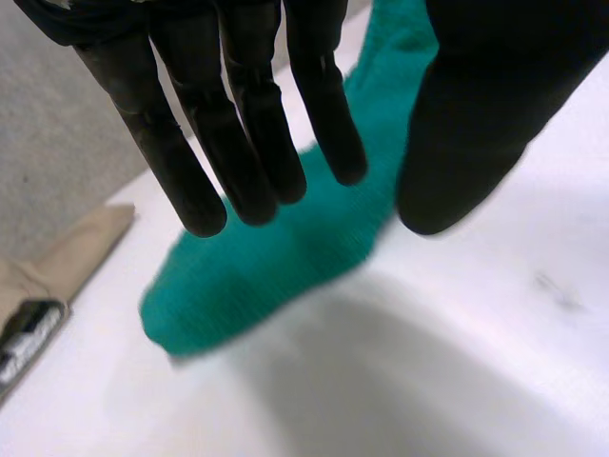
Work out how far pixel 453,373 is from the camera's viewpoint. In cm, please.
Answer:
I'd say 17 cm.
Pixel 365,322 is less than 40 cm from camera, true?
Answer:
Yes
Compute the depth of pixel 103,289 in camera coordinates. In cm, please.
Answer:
About 37 cm.
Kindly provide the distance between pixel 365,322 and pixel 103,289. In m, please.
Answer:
They're about 0.29 m apart.
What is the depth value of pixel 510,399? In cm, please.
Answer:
Maybe 15 cm.
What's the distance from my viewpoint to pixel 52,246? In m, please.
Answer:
I'd say 0.44 m.
